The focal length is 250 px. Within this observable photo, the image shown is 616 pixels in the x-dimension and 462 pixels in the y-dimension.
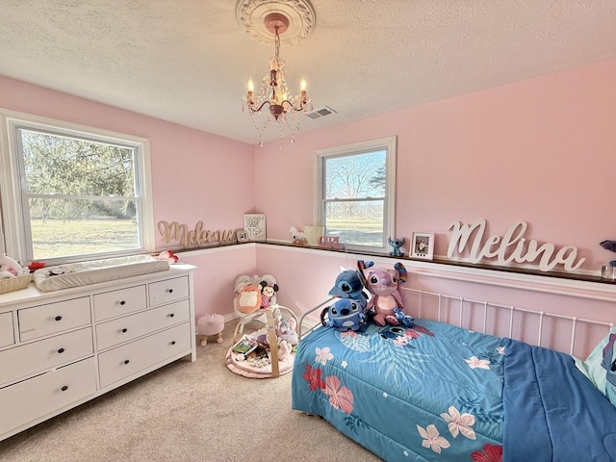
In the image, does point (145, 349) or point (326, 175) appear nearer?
point (145, 349)

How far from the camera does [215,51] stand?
149cm

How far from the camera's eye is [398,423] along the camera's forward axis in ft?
4.43

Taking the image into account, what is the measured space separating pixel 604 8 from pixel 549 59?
16.3 inches

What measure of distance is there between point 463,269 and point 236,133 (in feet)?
9.12

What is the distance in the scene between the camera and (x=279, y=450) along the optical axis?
1498 mm

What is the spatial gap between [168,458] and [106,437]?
1.57ft

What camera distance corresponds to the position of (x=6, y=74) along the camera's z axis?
176 cm

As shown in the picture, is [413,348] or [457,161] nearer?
[413,348]

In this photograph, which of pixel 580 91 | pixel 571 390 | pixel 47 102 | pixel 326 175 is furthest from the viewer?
pixel 326 175

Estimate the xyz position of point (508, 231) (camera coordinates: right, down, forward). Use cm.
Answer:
(149, 0, 188)

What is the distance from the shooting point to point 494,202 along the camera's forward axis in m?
1.96

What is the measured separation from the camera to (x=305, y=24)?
125cm

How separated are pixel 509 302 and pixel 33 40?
344 cm

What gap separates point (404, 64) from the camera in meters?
1.63

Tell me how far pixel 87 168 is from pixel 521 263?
3687 millimetres

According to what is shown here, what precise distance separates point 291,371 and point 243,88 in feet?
7.87

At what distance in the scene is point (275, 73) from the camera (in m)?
1.17

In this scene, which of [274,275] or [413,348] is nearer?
[413,348]

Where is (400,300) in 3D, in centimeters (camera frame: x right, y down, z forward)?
(82, 61, 222)

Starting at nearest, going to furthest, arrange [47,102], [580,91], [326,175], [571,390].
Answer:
[571,390] < [580,91] < [47,102] < [326,175]

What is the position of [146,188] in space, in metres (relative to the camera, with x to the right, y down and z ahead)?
(-1.63, -0.43, 2.54)

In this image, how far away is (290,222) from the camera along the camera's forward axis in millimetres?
3256
